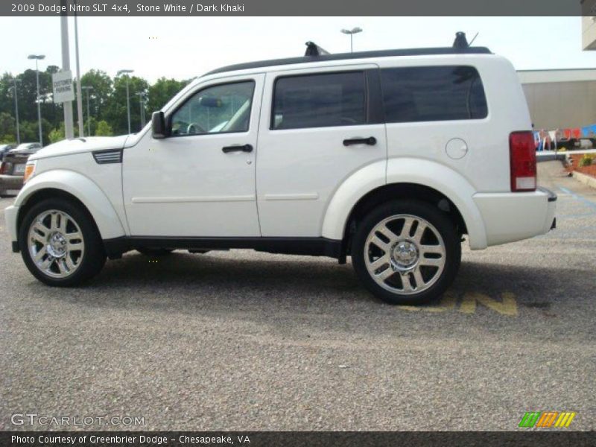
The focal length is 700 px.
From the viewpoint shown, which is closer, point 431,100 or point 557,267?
point 431,100

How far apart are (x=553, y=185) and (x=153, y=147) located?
51.8 feet

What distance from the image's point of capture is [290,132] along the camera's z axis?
5652 millimetres

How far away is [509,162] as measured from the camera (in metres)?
5.24

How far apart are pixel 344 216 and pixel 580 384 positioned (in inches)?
90.5

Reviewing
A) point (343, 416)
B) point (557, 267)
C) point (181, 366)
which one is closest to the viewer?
point (343, 416)

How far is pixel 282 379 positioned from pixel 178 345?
0.96 m

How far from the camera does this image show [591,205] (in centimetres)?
1301

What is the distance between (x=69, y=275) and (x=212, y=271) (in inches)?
57.0

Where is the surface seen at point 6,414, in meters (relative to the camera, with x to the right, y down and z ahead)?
(-1.45, 0.95, 3.47)

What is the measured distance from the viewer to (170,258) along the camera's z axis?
785 centimetres

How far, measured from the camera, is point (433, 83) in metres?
5.45

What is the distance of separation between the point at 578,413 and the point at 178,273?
4.47 metres

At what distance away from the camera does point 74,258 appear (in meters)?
6.36

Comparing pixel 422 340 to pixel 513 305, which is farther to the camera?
pixel 513 305

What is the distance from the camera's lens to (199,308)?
556cm

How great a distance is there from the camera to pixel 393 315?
5.25m

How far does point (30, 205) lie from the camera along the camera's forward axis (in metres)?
6.52

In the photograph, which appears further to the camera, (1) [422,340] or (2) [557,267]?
(2) [557,267]

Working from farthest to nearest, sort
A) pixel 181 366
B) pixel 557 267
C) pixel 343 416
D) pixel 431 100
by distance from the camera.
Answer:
pixel 557 267
pixel 431 100
pixel 181 366
pixel 343 416

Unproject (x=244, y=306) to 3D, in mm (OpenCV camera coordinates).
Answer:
(-429, 669, 5617)

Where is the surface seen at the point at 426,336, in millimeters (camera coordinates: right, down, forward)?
(864, 759, 4688)

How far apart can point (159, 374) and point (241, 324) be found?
1.14 meters
